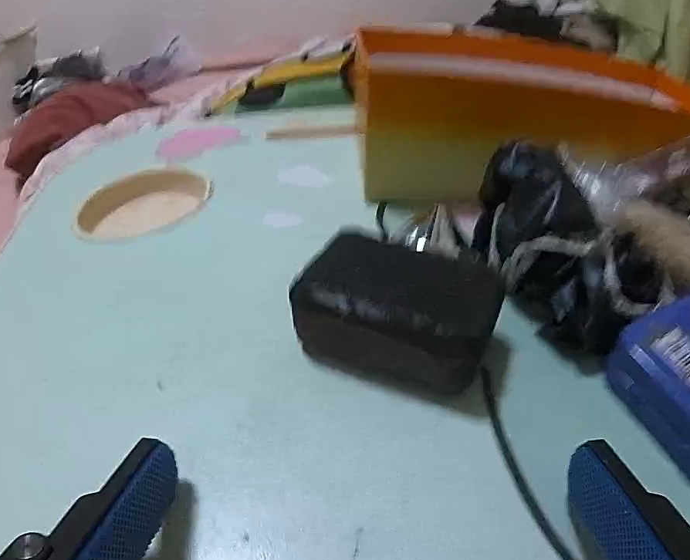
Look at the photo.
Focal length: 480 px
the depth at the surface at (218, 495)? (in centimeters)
Approx. 11 centimeters

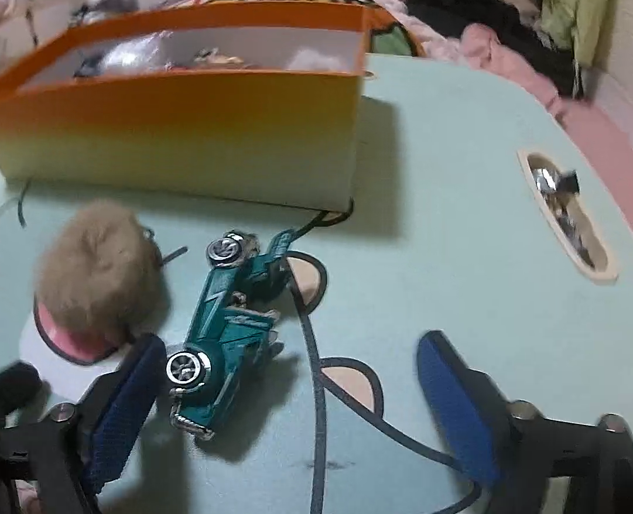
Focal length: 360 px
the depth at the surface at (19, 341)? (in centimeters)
Approx. 11 centimeters

